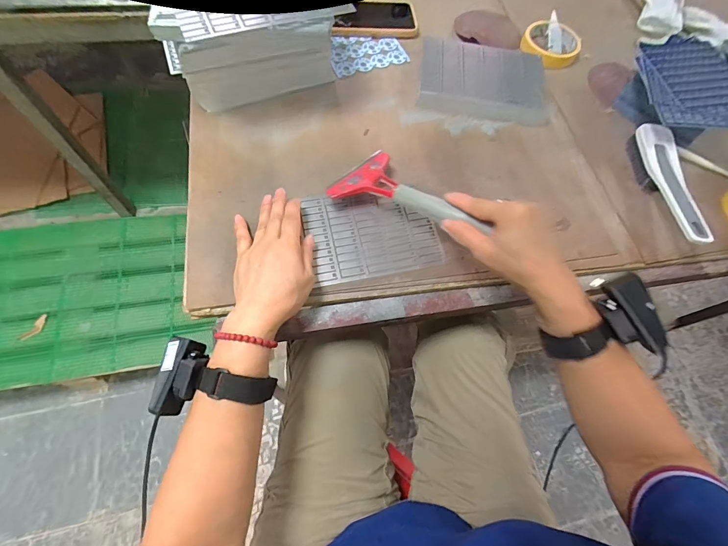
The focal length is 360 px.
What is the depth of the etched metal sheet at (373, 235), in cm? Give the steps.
Endpoints: (314, 257), (438, 234)
Actual size ≈ 15.4 cm
Size in the image = √((438 − 314)² + (257 − 234)²) = 126 px
Distance = focal length × actual size ÷ size in the image = 360 × 15.4 ÷ 126 = 44.0 cm
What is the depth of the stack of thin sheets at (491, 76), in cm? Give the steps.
Endpoints: (419, 74), (547, 94)
Actual size ≈ 19.8 cm
Size in the image = √((547 − 419)² + (94 − 74)²) = 130 px
Distance = focal length × actual size ÷ size in the image = 360 × 19.8 ÷ 130 = 54.8 cm
